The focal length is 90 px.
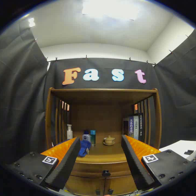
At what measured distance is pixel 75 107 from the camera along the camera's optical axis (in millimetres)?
775

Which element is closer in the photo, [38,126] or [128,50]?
[38,126]

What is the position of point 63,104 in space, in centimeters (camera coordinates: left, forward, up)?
(25.1, 60.4, -5.3)

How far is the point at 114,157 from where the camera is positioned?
1.183 feet

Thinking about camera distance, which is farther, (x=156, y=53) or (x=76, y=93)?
(x=156, y=53)

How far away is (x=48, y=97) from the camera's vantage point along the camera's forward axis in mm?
416

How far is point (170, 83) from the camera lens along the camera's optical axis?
3.947 ft

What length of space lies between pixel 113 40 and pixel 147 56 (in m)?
1.333

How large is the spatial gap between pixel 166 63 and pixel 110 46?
1.890 meters

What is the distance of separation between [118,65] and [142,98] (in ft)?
3.827

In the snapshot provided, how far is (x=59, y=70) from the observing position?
1436mm

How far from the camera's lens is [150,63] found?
163.5 centimetres

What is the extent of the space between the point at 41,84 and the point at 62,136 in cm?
110.2

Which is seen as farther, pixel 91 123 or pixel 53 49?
pixel 53 49

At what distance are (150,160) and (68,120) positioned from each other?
2.388 feet

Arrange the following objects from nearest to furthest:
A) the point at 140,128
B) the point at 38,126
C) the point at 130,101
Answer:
the point at 140,128 < the point at 130,101 < the point at 38,126

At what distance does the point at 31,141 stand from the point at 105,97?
1.070 m

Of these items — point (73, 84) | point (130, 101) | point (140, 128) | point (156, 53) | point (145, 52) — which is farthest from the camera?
point (145, 52)

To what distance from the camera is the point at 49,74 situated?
1.370m

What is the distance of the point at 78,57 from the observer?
63.94 inches

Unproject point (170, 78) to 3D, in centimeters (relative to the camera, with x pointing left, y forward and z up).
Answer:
(-135.4, 121.5, 43.6)

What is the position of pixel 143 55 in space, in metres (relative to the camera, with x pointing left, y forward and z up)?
(-1.499, 2.412, 1.670)

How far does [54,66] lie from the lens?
143.4cm
